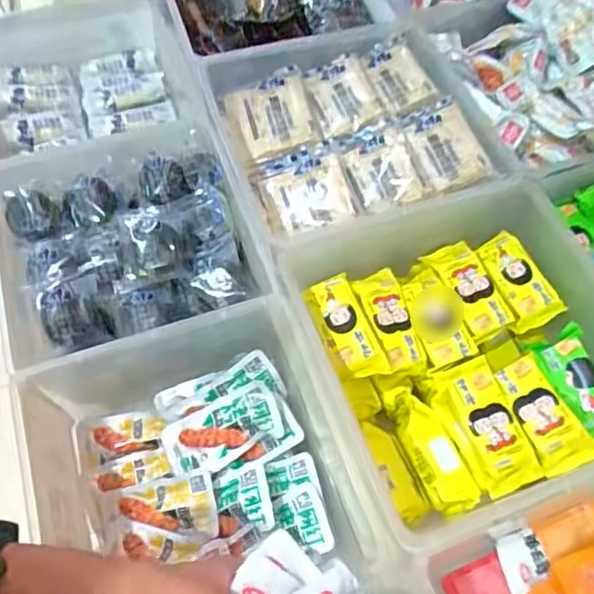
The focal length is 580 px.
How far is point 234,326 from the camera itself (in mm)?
664

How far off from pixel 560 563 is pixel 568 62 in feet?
1.854

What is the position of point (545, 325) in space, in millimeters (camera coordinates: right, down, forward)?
(255, 29, 599)

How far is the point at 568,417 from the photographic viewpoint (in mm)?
528

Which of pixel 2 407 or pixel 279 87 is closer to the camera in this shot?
pixel 279 87

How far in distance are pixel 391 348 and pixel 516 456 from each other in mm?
150

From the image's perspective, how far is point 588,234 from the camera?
621 mm

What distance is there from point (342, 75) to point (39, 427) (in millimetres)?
530

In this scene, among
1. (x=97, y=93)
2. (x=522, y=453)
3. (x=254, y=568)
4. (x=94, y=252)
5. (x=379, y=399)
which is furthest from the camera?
(x=97, y=93)

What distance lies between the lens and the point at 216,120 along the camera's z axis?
0.748 m

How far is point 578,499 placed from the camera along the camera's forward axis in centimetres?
54.7

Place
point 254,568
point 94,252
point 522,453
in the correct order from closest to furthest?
point 254,568 < point 522,453 < point 94,252

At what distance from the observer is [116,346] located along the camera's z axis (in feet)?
1.965

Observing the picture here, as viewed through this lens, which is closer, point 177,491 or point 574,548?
point 574,548

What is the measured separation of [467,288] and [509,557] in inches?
10.18

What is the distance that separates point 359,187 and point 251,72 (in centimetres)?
21.2

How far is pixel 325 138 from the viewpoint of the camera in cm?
67.6

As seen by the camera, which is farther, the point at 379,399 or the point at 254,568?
the point at 379,399

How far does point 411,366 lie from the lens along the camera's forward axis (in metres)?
0.575

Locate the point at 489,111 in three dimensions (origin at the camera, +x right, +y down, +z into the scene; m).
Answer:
(0.221, -0.213, 0.670)

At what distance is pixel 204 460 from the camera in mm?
636

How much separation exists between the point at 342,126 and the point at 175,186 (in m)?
0.222

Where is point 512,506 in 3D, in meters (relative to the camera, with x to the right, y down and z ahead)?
(0.170, 0.165, 0.459)
